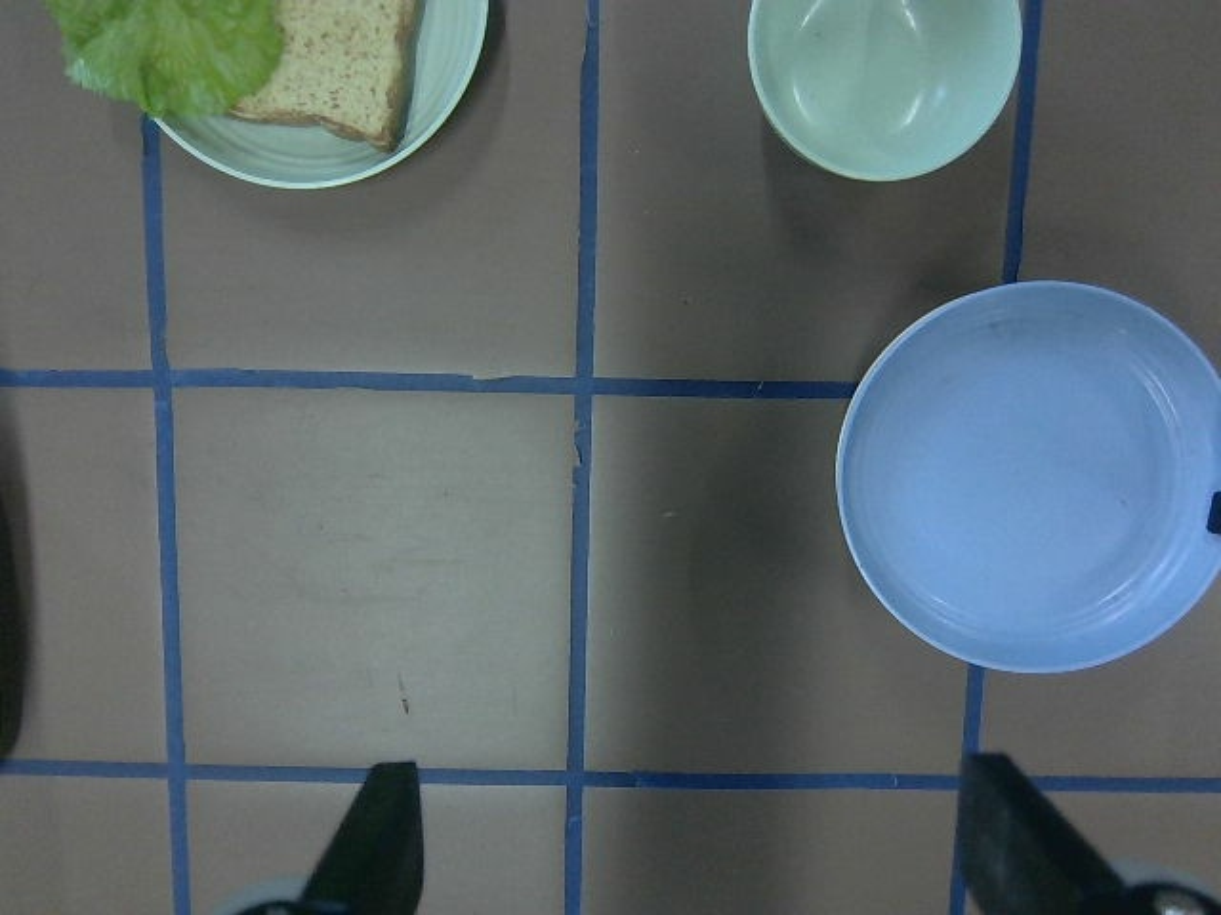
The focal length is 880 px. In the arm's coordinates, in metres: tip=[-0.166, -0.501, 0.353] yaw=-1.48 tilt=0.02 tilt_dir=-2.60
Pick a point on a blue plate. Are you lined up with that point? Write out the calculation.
Blue plate: pixel (1027, 467)
Where the gripper would land: (632, 483)
Error right in the image ≈ 0.230 m
Error up in the image ≈ 0.008 m
Image right, in the arm's axes = (cos(yaw), sin(yaw)) = (cos(-1.48), sin(-1.48)) = (0.091, -0.996)
Image up, in the arm's axes = (-sin(yaw), cos(yaw)) = (0.996, 0.091)
Move = error right * image right + error up * image up = 0.230 * (0.091, -0.996) + 0.008 * (0.996, 0.091) = (0.029, -0.228) m
Target = tip + move = (-0.166, -0.501) + (0.029, -0.228) = (-0.137, -0.729) m
Distance to move = sqrt(0.029^2 + (-0.228)^2) = 0.230 m
Lined up (within 0.02 m)? 0.230 >= 0.02, so no
